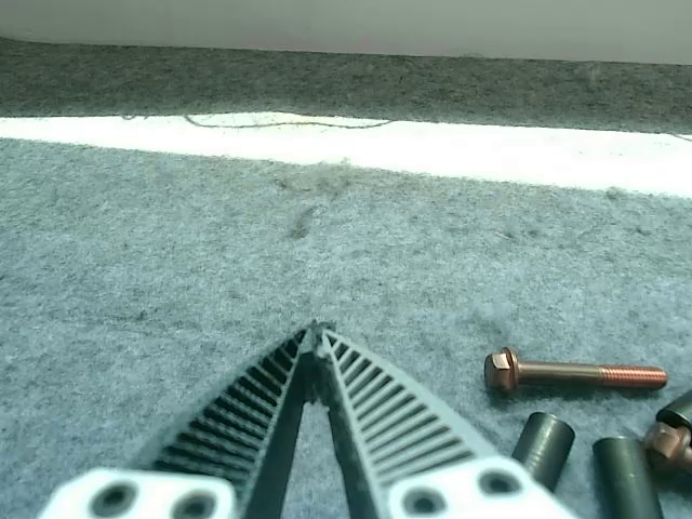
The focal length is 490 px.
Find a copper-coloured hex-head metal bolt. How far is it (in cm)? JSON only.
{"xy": [505, 373], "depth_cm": 20.2}
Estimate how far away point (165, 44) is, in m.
0.449
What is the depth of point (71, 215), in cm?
29.6
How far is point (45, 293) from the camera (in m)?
0.256
